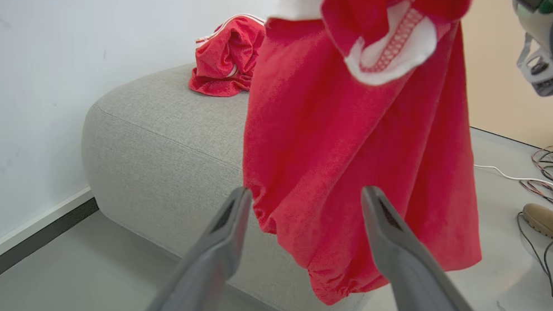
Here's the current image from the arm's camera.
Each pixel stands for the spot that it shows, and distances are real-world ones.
[request] Estimate the distance that separates point column 169, row 242 and point column 93, row 287.
[reply] about 8.4 inches
[request] How far off is point column 220, row 44 from whoever took this picture?
[reply] about 16.9 inches
[request] I want the one farther from the camera, point column 551, row 221 or point column 93, row 287.
[reply] point column 551, row 221
[request] Point column 150, row 151 — depth?
[reply] about 16.5 inches
[request] Please report the distance between the lens and point column 247, row 52.
[reply] about 17.9 inches
